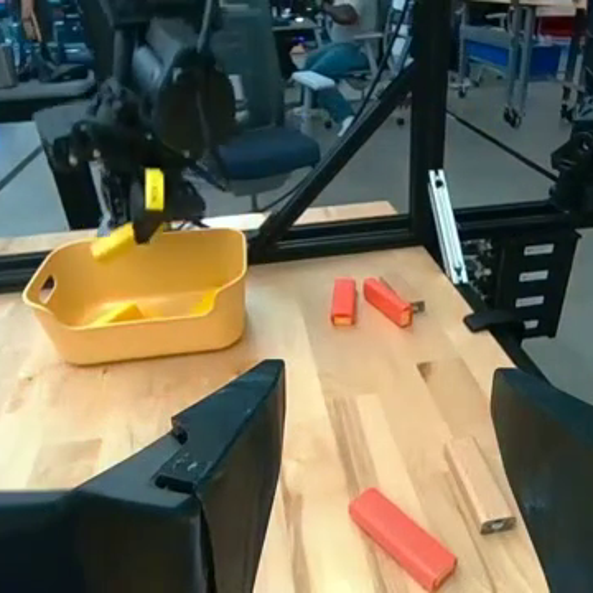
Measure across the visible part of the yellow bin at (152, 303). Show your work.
Actual size ≈ 18.9 cm
Edges: (31, 307), (244, 287)
Size in the image = √((244 - 31)² + (307 - 287)²) = 214 px
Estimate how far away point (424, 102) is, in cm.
63.9
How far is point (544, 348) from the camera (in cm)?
193.0
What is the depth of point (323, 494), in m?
0.39
